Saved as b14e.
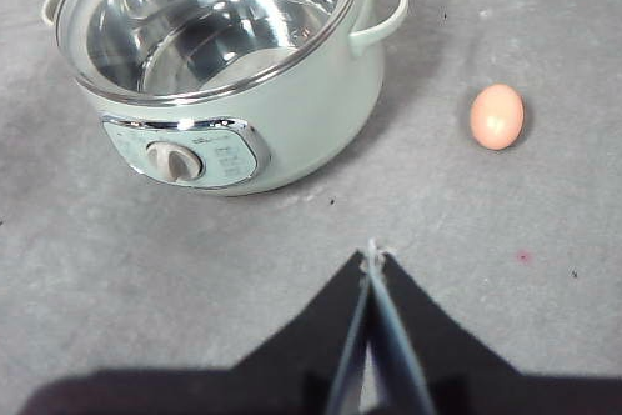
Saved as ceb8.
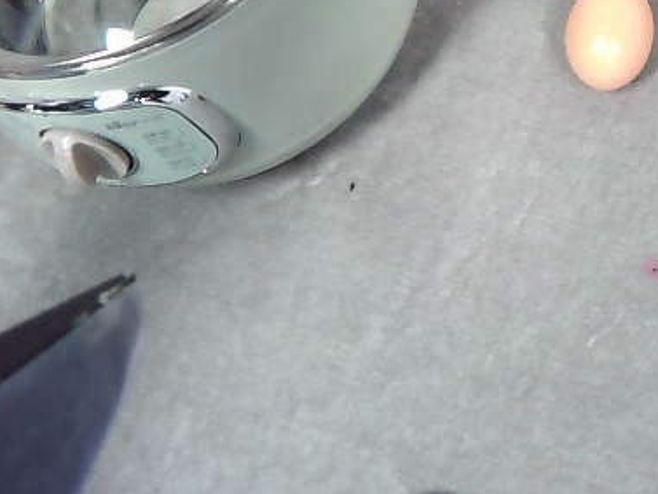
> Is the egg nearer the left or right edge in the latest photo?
Right.
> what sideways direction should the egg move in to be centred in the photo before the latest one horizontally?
Left.
